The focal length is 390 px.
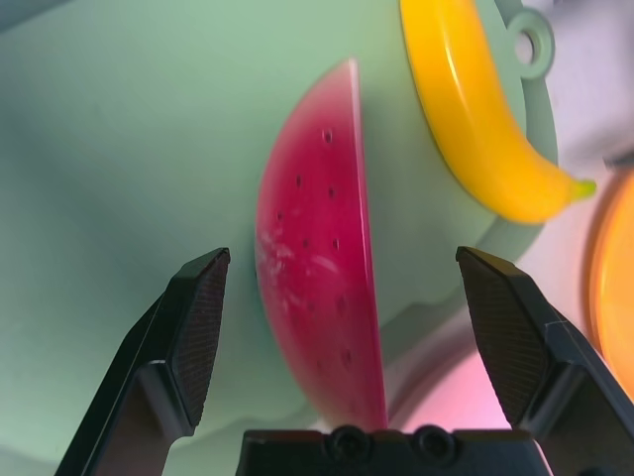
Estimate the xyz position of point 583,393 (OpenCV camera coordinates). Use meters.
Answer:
(0.052, 0.029, 0.073)

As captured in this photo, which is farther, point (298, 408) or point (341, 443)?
point (298, 408)

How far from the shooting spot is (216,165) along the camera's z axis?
0.164 meters

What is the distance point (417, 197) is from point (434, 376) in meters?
0.095

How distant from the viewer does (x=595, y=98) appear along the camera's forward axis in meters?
0.232

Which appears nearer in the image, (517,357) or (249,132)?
(517,357)

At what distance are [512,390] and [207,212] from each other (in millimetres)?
125

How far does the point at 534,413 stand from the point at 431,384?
0.128 metres

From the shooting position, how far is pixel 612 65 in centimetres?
23.3

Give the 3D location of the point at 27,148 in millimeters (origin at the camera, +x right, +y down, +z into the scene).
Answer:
(-103, -32, 140)

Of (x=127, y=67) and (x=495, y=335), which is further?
(x=127, y=67)

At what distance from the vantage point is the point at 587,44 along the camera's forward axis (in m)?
0.226

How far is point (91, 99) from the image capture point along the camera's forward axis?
0.481ft

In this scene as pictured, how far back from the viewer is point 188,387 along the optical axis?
8.7 cm

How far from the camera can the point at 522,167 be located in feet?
0.616

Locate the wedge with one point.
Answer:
[323,289]

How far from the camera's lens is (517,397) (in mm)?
88

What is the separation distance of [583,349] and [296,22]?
16.7 centimetres
